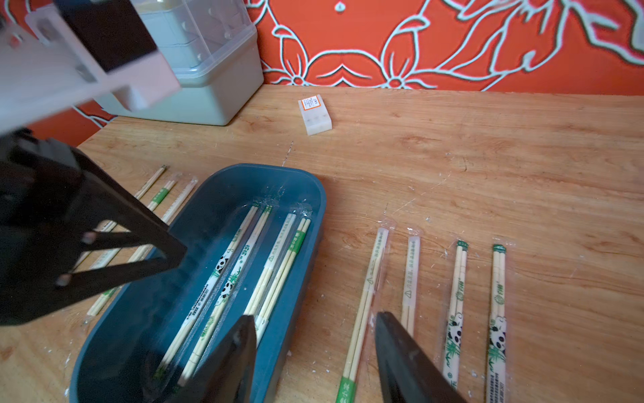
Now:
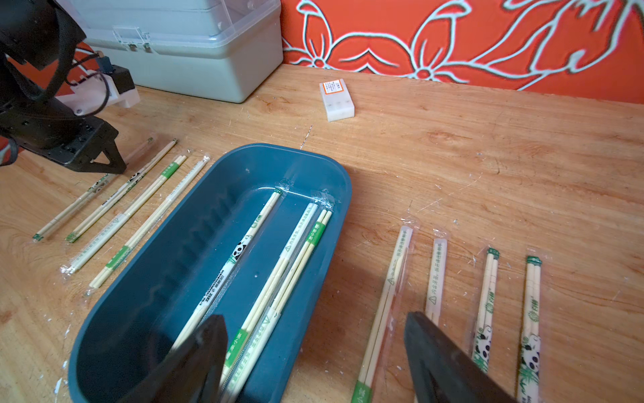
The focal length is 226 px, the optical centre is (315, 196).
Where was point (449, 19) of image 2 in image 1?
[411, 33]
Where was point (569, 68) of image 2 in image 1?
[523, 67]
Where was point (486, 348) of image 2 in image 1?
[458, 333]
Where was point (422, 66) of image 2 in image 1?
[392, 76]
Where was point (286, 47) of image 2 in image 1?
[265, 69]
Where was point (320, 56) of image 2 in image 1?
[298, 75]
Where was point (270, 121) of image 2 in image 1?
[253, 140]
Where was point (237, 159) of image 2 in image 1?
[221, 180]
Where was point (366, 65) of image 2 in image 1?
[342, 80]
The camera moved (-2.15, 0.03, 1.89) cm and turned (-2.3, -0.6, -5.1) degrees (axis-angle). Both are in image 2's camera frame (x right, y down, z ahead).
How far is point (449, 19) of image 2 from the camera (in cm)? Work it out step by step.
Match in image 1: (411, 33)
Lens distortion: small, but non-square pixels can throw off triangulation
Depth by eye ≈ 39.3 cm
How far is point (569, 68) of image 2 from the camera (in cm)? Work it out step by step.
Match in image 1: (523, 67)
Lens distortion: small, but non-square pixels can throw off triangulation
Depth by eye ≈ 35.9 cm
